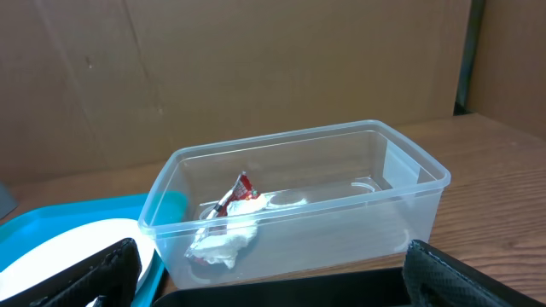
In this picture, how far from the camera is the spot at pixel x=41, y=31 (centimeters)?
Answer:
Roughly 49.3 centimeters.
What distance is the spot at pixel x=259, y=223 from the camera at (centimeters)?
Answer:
Roughly 26.1 centimeters.
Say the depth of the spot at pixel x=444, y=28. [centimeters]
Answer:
Roughly 56.5 centimeters.
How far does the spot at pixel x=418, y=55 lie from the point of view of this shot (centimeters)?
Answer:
Roughly 58.2 centimeters.
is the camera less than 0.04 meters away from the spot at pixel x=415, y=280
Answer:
No.
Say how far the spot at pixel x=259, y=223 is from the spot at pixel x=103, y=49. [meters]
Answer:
Roughly 0.475 meters.
